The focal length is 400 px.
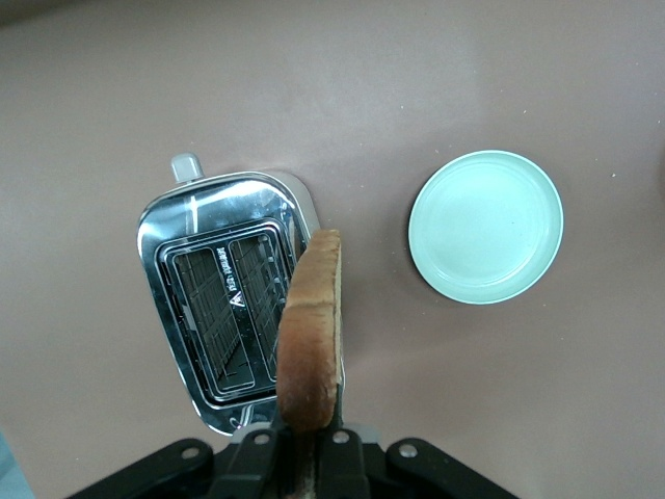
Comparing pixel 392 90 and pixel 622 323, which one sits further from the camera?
pixel 622 323

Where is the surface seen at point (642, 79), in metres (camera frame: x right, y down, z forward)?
(0.383, -0.218, 0.499)

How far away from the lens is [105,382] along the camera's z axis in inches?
22.66

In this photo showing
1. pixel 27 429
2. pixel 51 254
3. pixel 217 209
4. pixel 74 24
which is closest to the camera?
pixel 217 209

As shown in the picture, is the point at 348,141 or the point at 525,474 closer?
the point at 348,141

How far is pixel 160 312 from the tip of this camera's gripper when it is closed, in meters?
0.245

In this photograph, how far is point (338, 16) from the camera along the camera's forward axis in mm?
479

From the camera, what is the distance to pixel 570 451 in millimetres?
608

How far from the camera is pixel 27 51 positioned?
48.3cm

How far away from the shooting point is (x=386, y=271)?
546 mm

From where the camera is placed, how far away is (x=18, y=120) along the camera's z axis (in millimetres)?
500

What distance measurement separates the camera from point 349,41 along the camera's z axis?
48.5 centimetres

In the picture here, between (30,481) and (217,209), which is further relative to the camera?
(30,481)

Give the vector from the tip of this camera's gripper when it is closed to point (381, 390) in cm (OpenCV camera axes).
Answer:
(7.7, 13.5, 41.9)

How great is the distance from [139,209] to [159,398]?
274 millimetres

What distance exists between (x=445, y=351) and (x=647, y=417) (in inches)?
12.91

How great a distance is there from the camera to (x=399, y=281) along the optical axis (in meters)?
0.549

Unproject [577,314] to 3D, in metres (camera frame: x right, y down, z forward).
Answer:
(0.339, 0.085, 0.562)

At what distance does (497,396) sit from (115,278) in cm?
56.5

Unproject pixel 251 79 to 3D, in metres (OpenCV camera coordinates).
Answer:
(-0.103, -0.214, 0.493)

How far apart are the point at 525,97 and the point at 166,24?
0.448 meters

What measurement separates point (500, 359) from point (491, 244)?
17.0 cm

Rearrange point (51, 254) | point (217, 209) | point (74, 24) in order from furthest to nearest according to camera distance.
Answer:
1. point (51, 254)
2. point (74, 24)
3. point (217, 209)

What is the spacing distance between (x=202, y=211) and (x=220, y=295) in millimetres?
78

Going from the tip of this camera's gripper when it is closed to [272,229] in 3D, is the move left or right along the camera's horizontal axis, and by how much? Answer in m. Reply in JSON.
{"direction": "left", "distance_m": 0.044}

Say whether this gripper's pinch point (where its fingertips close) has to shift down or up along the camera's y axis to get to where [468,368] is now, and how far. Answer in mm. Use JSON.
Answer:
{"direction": "down", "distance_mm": 102}

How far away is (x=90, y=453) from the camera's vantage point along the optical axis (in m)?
0.599
